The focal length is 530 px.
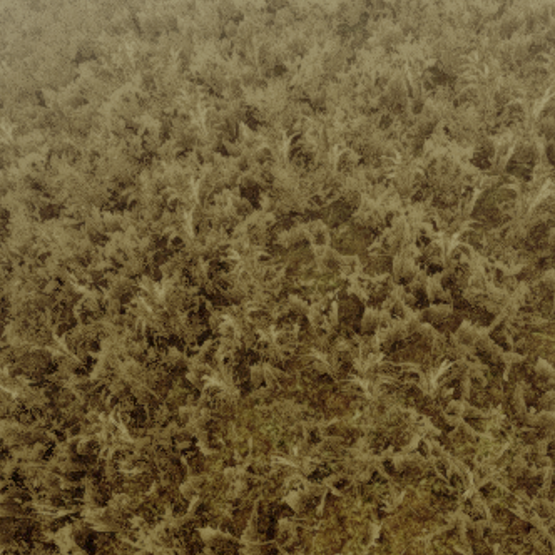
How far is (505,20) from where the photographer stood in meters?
5.91

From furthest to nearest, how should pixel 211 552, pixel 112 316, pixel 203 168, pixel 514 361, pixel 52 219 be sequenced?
pixel 52 219 > pixel 203 168 > pixel 112 316 > pixel 514 361 > pixel 211 552

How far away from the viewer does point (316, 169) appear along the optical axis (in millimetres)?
5205

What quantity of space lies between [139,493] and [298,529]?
1304 mm

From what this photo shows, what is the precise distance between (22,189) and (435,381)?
4835 millimetres

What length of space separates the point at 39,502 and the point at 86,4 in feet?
21.5

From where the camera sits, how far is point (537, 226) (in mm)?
4920

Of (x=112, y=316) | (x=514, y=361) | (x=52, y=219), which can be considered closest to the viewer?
(x=514, y=361)

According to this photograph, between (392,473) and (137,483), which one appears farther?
(137,483)

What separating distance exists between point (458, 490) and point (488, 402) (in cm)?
67

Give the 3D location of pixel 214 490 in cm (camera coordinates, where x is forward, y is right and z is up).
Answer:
(438, -52, -167)

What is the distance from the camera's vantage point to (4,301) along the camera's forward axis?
5362 mm

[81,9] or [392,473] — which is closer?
[392,473]

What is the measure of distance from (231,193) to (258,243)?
23.6 inches

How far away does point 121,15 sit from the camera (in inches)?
289

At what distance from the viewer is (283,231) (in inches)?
213

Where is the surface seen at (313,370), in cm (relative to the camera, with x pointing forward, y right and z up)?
(469, 28, -76)

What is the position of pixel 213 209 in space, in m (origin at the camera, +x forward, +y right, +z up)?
(5.27, -0.66, 0.69)

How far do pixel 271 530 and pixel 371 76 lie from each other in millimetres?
4339

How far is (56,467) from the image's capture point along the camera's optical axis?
4462 mm

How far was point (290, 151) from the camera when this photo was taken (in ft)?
17.5

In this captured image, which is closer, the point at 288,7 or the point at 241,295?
the point at 241,295

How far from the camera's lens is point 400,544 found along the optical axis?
13.1ft
